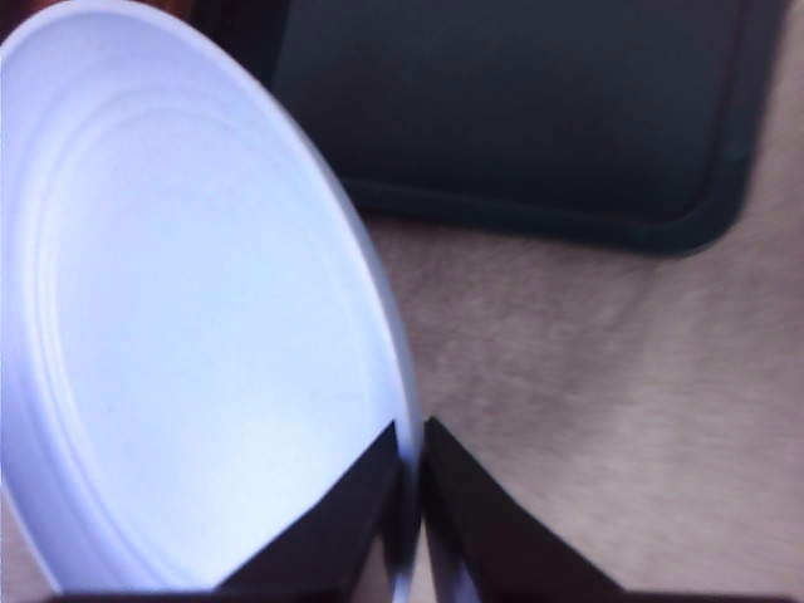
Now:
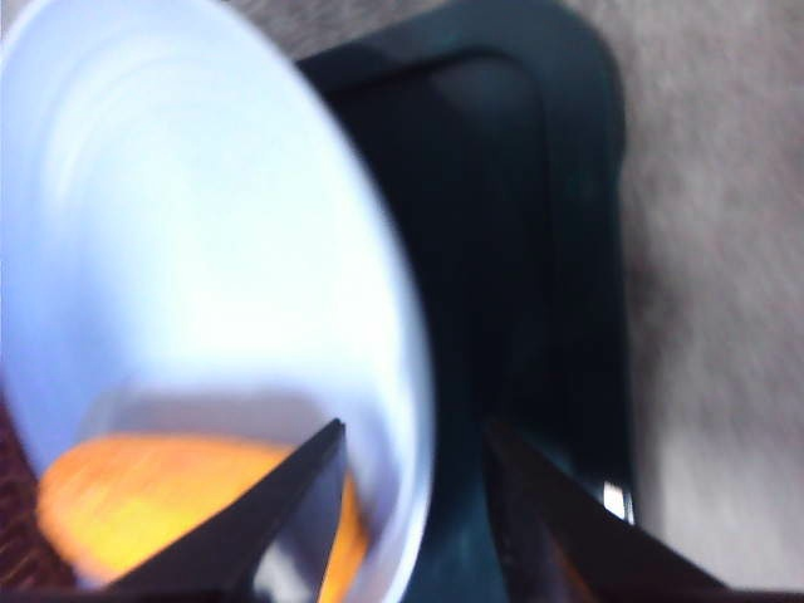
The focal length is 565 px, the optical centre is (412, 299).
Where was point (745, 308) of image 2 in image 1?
out of view
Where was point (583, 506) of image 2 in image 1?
on the gripper
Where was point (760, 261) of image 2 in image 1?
out of view
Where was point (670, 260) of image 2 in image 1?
out of view
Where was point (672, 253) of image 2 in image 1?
out of view
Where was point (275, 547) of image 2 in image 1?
on the gripper
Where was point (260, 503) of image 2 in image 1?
on the gripper
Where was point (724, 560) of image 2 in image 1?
out of view
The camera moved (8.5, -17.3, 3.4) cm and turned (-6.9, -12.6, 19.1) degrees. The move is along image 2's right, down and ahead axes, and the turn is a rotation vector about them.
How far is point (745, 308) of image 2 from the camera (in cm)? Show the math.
Match in image 1: out of view, so can't triangulate
Depth by eye ≈ 11.0 cm
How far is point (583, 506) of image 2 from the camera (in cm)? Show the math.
Match in image 1: it moves with the camera, so can't triangulate
Depth by eye ≈ 8.3 cm
